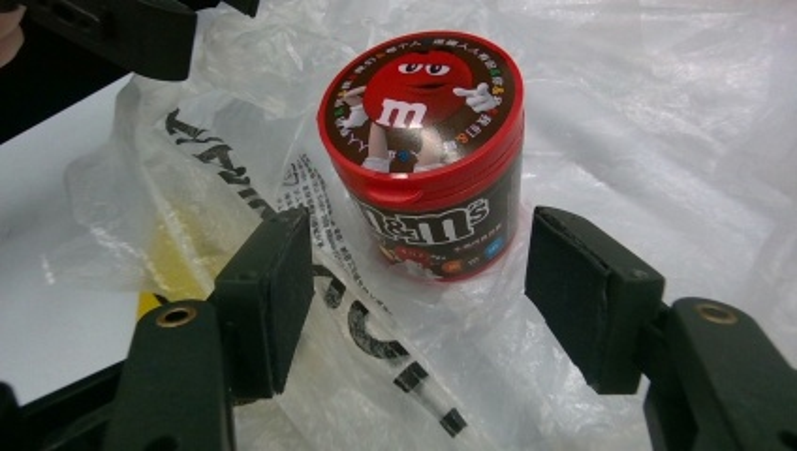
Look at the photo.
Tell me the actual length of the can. 9 centimeters.
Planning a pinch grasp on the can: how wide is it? About 6 centimeters across.
